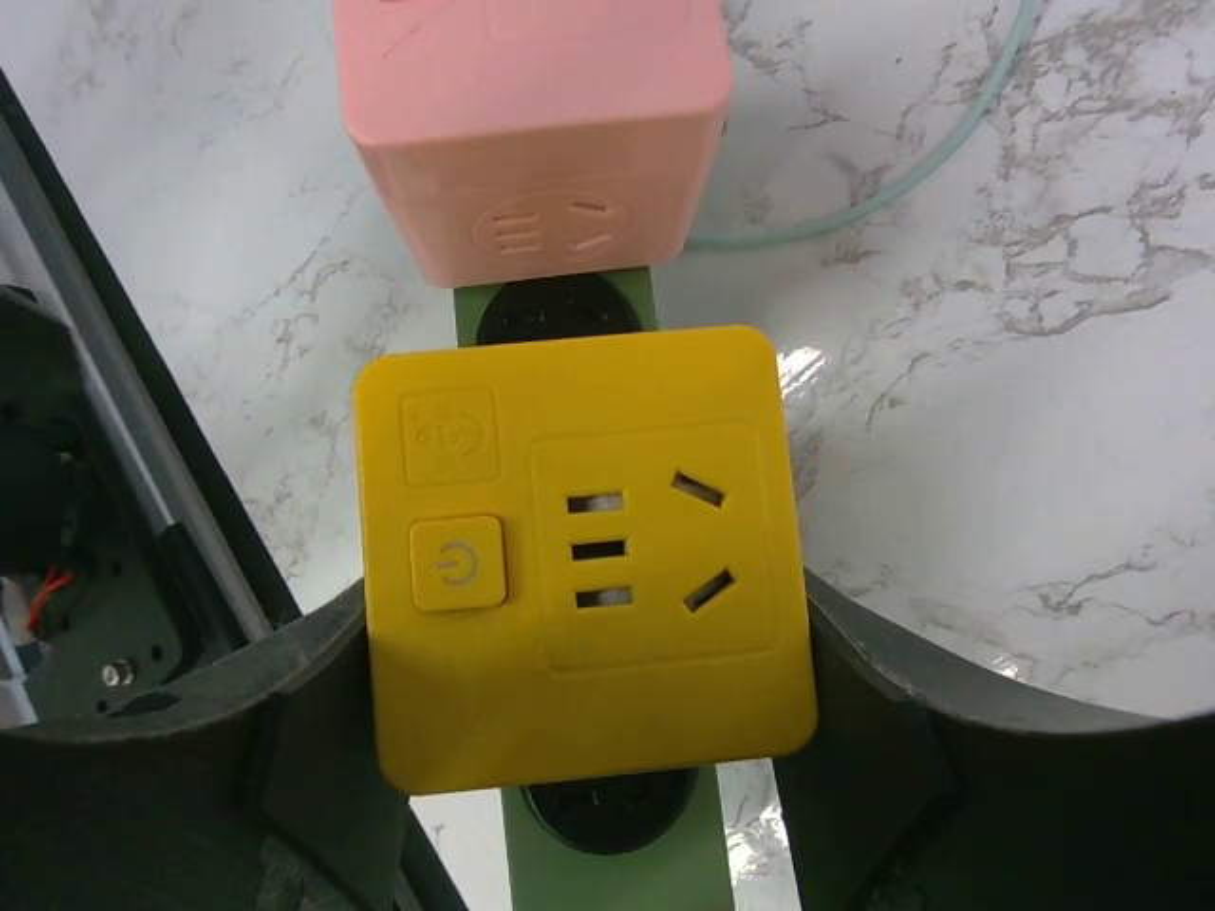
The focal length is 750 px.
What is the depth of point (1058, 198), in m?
0.177
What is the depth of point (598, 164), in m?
0.117
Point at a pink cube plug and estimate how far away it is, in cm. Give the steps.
Location: (534, 124)
Edges: (354, 144), (716, 144)
Span in the image = 716 - 354 = 362 px
Real span ~ 5.5 cm
Depth = focal length * real span / span in the image = 750 * 5.5 / 362 = 11.4 cm
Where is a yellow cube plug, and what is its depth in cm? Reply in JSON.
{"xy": [593, 551], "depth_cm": 9.9}
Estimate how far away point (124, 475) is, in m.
0.303
